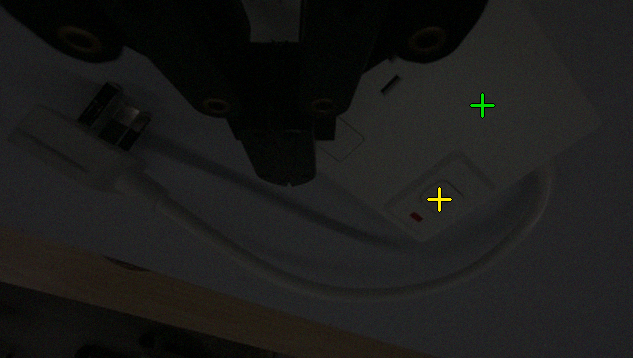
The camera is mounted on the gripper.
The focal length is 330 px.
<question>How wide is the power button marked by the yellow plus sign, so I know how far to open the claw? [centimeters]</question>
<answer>1.3 cm.</answer>
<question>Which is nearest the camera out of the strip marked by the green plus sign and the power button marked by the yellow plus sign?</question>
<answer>The strip.</answer>
